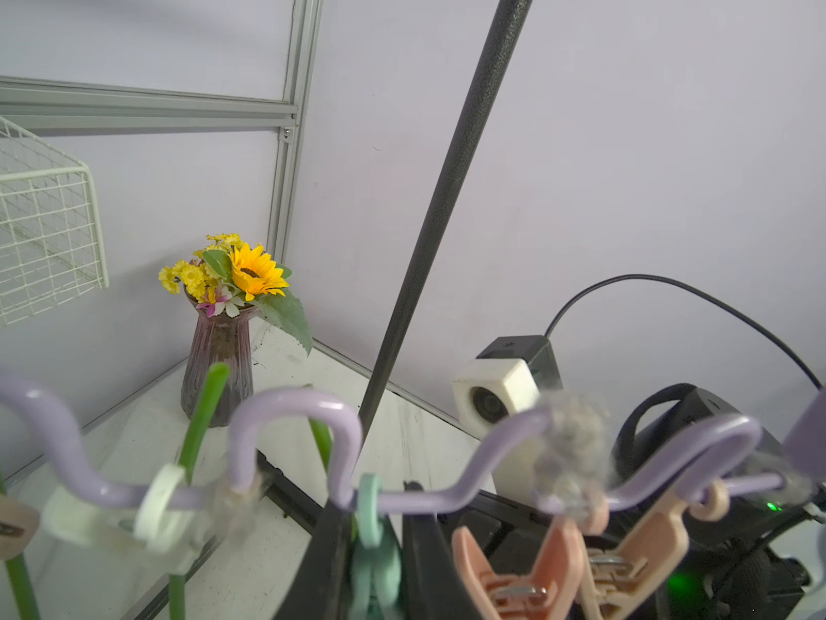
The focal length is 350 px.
How far forward until the jaws are level with the vase?
A: 338 mm B: 104 mm C: 187 mm D: 58 mm
A
The vase left of the gripper?
A: Yes B: No
A
